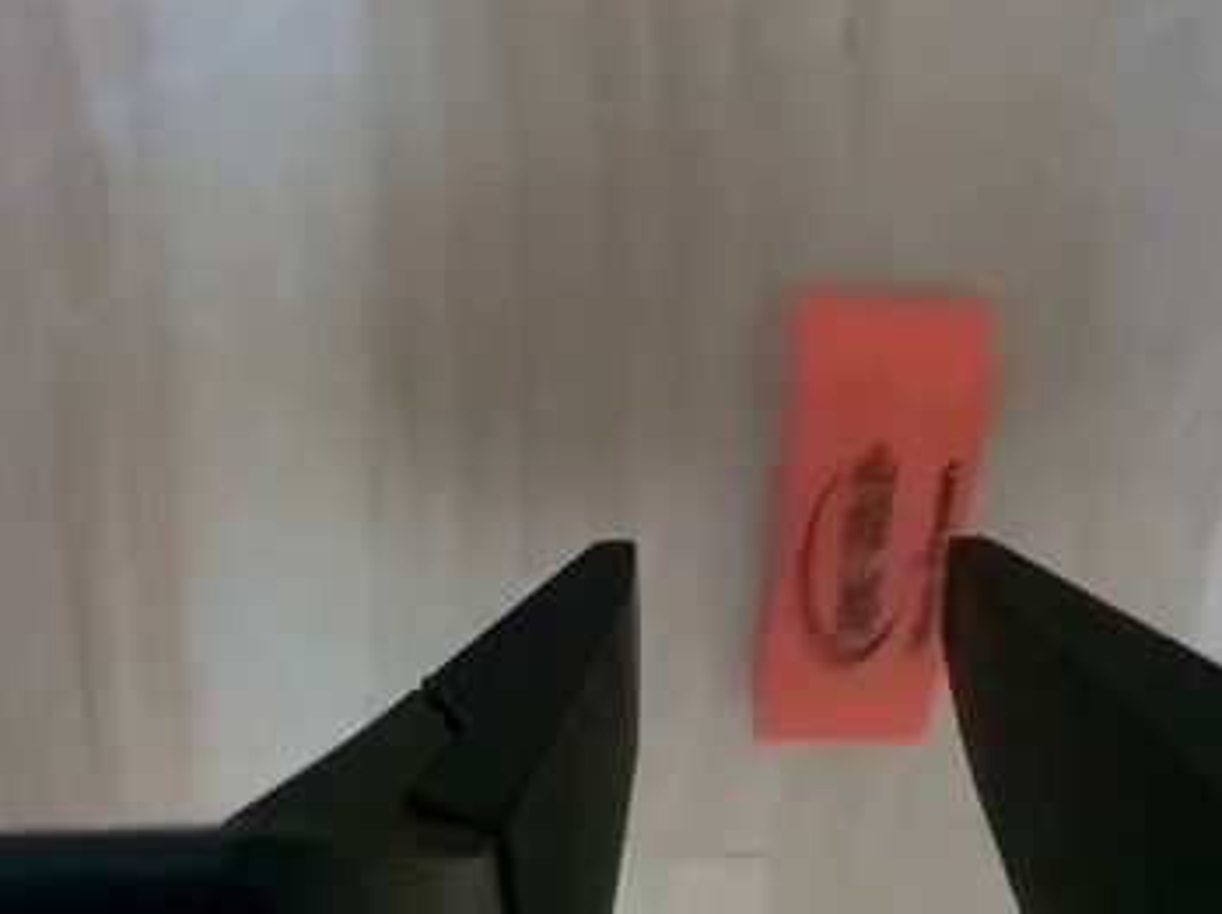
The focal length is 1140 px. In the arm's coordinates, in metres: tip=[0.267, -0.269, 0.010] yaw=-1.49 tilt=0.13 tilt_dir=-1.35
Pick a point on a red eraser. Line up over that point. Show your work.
Red eraser: pixel (873, 516)
Spot straight below the gripper: (754, 510)
Error right in the image ~ 0.013 m
Error up in the image ~ -0.001 m
Image right, in the arm's axes = (cos(yaw), sin(yaw)) = (cos(-1.49), sin(-1.49)) = (0.081, -0.997)
Image up, in the arm's axes = (-sin(yaw), cos(yaw)) = (0.997, 0.081)
Move = error right * image right + error up * image up = 0.013 * (0.081, -0.997) + (-0.001) * (0.997, 0.081) = (0.000, -0.013) m
Goal = tip + move = (0.267, -0.269) + (0.000, -0.013) = (0.267, -0.282) m
Length of the move = sqrt(0.000**2 + (-0.013)**2) = 0.013 m
Lined up before the move (within 0.02 m)? 0.013 < 0.02, so yes
